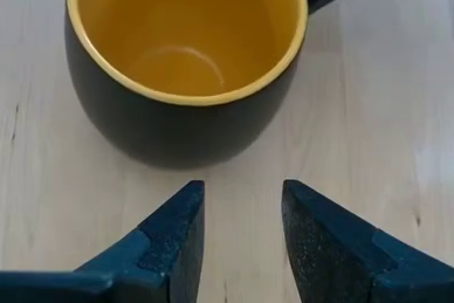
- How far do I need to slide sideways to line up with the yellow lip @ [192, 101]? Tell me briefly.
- From here, 1.5cm to the left.
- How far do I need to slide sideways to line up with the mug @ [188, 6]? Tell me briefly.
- From here, 2.0cm to the left.
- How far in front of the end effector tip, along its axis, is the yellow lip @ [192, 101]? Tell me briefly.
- 2.2cm ahead.
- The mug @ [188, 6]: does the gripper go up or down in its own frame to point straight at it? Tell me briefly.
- It's up in the gripper's frame.
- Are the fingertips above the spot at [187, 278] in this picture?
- Yes.
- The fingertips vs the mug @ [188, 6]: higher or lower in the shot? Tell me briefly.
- The fingertips are lower in the shot.
